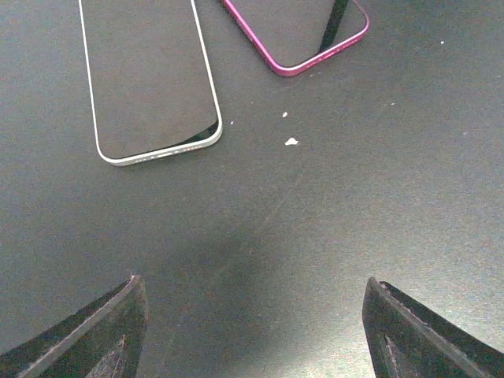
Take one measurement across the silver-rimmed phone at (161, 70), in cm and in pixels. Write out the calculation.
True size ≈ 7.0 cm
Endpoints: (92, 80), (204, 64)
Size in pixels = √((204 - 92)² + (80 - 64)²) = 113 px
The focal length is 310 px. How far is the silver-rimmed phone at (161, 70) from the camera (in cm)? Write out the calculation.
Distance from the camera = focal length × true size / size in pixels = 310 × 7.0 / 113 = 19.2 cm
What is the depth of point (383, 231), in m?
0.165
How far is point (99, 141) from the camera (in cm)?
17.9
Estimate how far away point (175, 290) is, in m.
0.157
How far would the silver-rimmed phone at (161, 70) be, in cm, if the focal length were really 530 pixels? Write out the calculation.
Distance from the camera = focal length × true size / size in pixels = 530 × 7.0 / 113 = 32.8 cm
